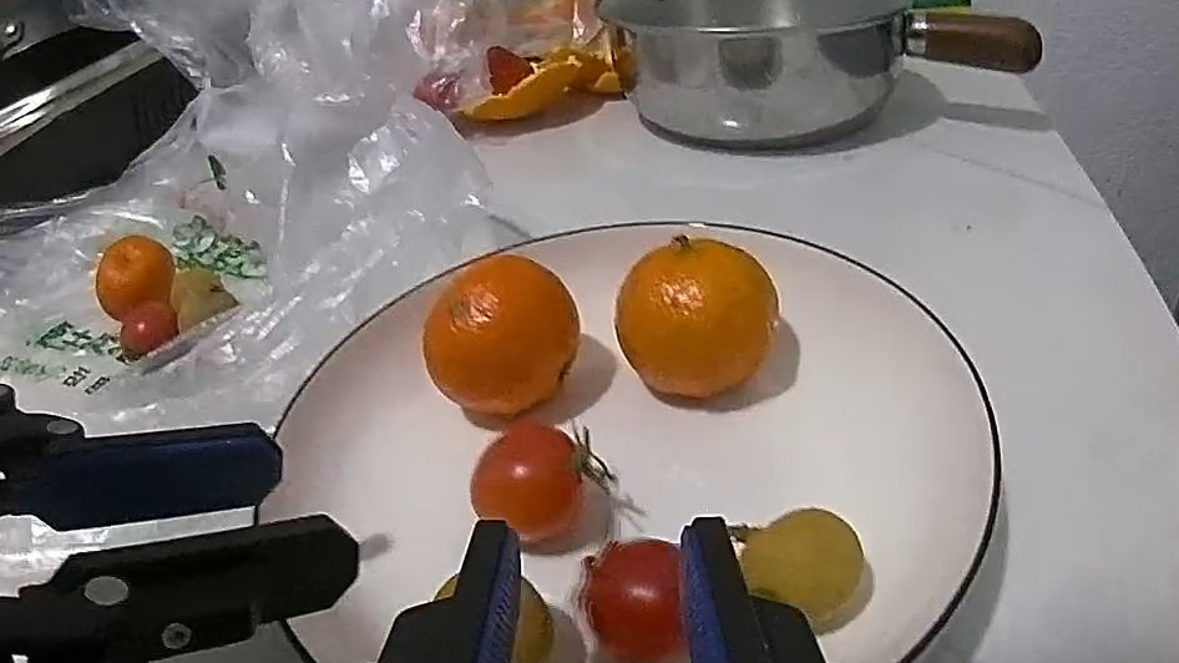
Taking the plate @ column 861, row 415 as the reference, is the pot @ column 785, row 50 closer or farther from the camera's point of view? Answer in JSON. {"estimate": "farther"}
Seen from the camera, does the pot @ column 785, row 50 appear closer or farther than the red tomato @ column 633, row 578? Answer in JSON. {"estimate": "farther"}
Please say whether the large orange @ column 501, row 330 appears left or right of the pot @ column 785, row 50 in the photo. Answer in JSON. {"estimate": "left"}
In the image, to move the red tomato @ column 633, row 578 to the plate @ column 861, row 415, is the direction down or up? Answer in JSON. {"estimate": "up"}
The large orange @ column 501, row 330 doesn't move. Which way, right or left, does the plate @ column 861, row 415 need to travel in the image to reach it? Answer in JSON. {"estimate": "left"}
